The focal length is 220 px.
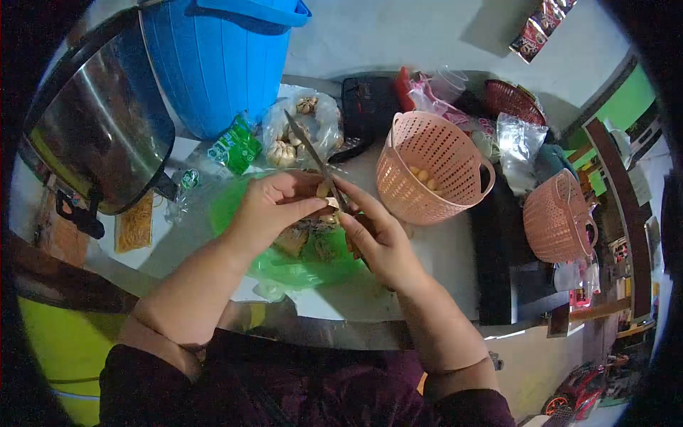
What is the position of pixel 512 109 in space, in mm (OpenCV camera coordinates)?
(361, -247, 316)

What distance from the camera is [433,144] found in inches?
15.13

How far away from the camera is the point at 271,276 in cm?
28.2

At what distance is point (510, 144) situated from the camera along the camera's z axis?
318mm

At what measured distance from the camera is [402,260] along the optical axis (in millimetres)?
235

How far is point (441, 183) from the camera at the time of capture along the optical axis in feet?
1.361

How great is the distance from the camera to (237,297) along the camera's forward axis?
28.8cm

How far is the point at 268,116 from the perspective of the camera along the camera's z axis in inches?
13.71

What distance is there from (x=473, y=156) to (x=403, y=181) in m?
0.174

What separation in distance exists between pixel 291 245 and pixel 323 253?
50mm

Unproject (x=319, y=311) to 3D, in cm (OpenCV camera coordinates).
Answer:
(-3.6, 12.5, 29.6)

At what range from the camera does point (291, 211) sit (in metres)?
0.230

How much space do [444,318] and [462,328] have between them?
39 millimetres

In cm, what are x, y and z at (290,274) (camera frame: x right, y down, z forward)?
(-7.2, 6.7, 28.0)

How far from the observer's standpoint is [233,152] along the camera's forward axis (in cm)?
33.3
